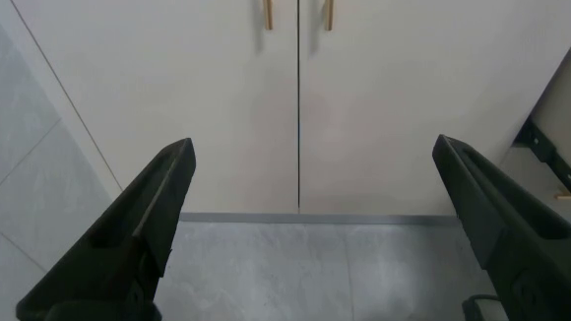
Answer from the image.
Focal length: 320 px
greater camera distance (the spot at pixel (129, 5), the spot at pixel (31, 249)): the spot at pixel (31, 249)
camera range to the spot at pixel (341, 91): 0.542 m
the spot at pixel (41, 236) camera depth: 0.562 m
distance the spot at pixel (358, 197) to the spot at pixel (41, 236): 0.619 m
farther of the spot at pixel (20, 96) and the spot at pixel (358, 197): the spot at pixel (358, 197)
the spot at pixel (86, 124) camera distance: 0.603 m
